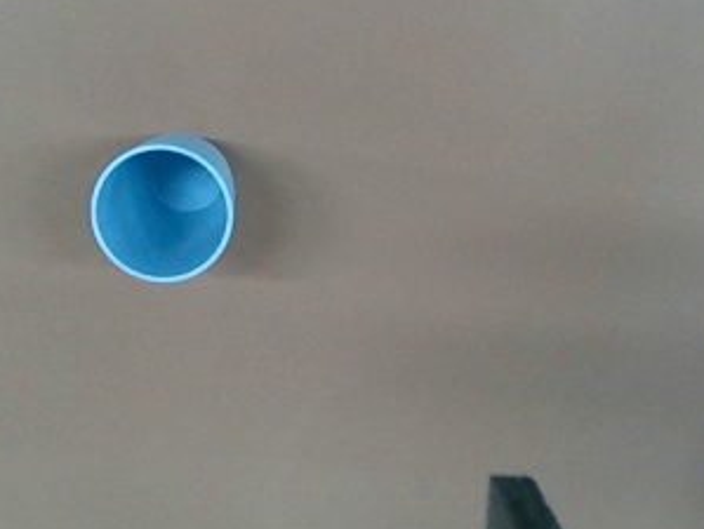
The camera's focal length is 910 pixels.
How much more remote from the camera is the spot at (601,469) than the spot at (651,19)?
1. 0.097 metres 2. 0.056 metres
1
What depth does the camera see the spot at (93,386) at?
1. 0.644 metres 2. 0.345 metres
1
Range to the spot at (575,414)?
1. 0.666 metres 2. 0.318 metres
1
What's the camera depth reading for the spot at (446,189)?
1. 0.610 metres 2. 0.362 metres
1
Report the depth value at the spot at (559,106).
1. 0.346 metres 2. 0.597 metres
2
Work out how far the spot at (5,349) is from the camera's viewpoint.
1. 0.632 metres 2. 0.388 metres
1
